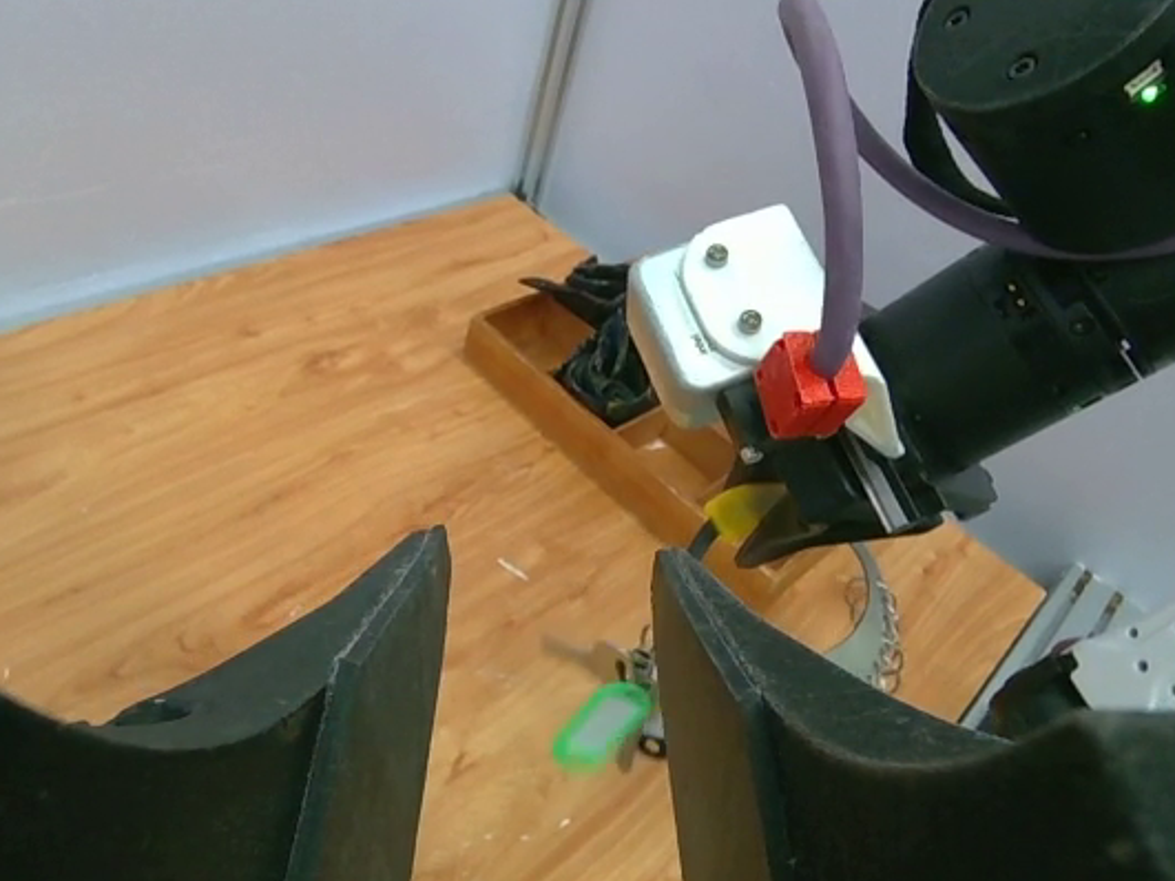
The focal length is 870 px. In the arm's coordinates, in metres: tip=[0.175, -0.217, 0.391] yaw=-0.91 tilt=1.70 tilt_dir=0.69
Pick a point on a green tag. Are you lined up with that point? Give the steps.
Green tag: pixel (616, 711)
Going straight down, the gripper lands: below the picture
Offset right in the picture ≈ 0.128 m
Offset up in the picture ≈ 0.209 m
Picture right, in the arm's axes = (cos(yaw), sin(yaw)) = (cos(-0.91), sin(-0.91)) = (0.614, -0.790)
Picture up, in the arm's axes = (-sin(yaw), cos(yaw)) = (0.790, 0.614)
Move = offset right × picture right + offset up × picture up = 0.128 × (0.614, -0.790) + 0.209 × (0.790, 0.614) = (0.244, 0.027) m
New position = tip + move = (0.175, -0.217) + (0.244, 0.027) = (0.419, -0.190) m
Distance to move = √(0.244² + 0.027²) = 0.245 m
Lined up (within 0.02 m)? 0.245 ≥ 0.02, so no
